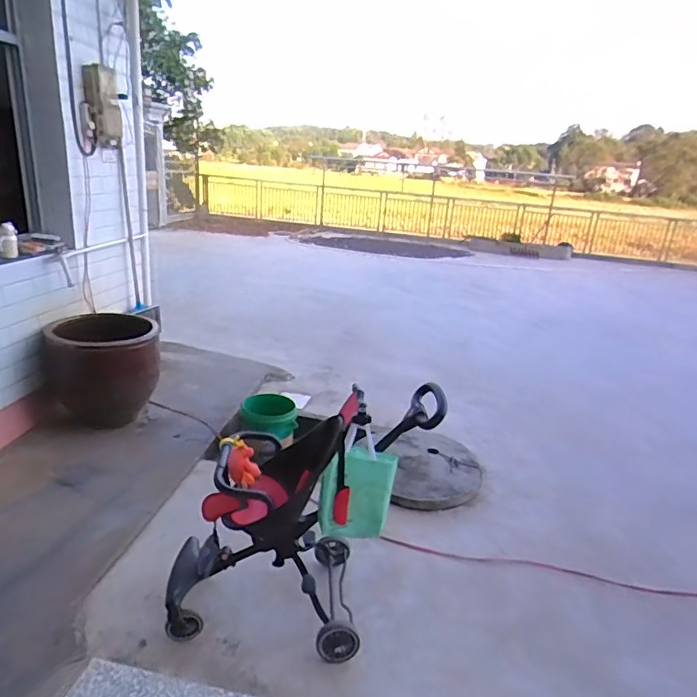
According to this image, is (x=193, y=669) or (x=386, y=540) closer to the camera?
(x=193, y=669)

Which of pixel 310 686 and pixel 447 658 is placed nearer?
pixel 310 686

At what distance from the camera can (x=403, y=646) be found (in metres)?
1.907

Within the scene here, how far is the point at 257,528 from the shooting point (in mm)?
1820

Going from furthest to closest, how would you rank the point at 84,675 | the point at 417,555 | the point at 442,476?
the point at 442,476 → the point at 417,555 → the point at 84,675

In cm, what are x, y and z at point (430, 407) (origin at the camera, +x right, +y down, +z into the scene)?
(29.0, 20.7, 183.7)

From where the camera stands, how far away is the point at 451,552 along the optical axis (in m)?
2.402

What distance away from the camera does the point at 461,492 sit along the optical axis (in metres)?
2.807

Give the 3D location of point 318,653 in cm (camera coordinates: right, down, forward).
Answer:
(-10.4, 104.1, 177.8)

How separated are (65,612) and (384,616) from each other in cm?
119.2

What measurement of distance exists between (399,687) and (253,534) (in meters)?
0.718

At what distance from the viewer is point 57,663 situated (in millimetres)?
1699

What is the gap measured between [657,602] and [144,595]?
6.377ft

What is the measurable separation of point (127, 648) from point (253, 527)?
595 millimetres

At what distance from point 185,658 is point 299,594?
0.452 m

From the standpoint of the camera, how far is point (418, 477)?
9.079 feet

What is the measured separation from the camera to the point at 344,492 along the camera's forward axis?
5.493ft

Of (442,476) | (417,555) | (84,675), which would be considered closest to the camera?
(84,675)

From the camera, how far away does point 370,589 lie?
2.058 metres

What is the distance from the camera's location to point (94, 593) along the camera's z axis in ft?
6.515

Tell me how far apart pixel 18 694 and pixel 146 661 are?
0.369 metres

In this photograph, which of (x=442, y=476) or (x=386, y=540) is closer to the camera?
(x=386, y=540)

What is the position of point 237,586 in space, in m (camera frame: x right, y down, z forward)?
(-0.438, 0.939, 2.053)
